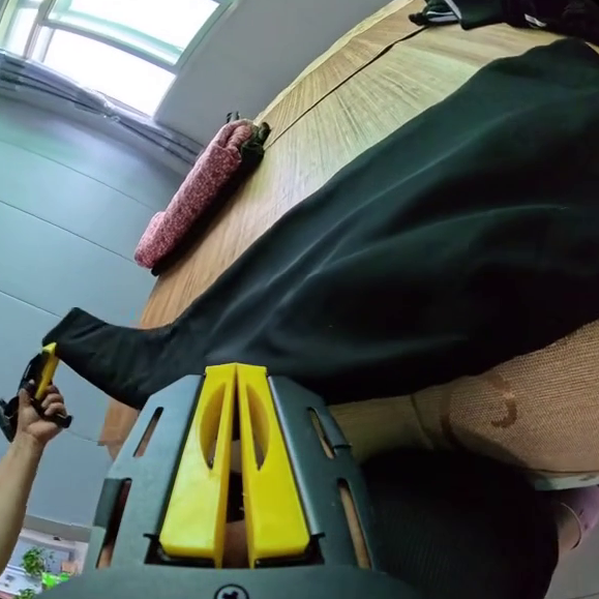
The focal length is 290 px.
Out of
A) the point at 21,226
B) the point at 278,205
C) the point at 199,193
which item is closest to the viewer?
the point at 278,205

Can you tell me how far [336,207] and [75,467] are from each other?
69.98 inches

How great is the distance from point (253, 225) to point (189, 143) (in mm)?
2486

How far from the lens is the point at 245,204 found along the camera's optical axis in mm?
762

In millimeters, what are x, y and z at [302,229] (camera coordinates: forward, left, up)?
(346, -5, 83)

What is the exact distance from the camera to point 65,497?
3.139 ft

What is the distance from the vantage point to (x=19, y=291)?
1229 millimetres

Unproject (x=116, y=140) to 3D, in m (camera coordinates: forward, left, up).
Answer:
(2.335, 1.640, 1.698)

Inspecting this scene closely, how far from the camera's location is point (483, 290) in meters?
0.137

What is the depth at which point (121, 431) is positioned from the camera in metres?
0.616

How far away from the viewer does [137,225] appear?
2113mm

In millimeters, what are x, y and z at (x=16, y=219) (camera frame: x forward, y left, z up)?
(1368, 1847, 721)

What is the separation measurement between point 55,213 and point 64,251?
36.1 cm

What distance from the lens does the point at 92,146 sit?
6.902ft

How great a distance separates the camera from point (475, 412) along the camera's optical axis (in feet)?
0.542

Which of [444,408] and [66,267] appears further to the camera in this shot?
[66,267]

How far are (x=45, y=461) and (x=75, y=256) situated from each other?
1.362 metres

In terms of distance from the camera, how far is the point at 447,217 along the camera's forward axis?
0.562 feet

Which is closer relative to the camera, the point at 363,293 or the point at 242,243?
the point at 363,293

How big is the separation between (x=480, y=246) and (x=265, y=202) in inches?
22.26

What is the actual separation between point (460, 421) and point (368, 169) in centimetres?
25.6

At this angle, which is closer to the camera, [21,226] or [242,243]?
[242,243]

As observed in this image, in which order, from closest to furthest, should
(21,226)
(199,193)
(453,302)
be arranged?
(453,302), (199,193), (21,226)
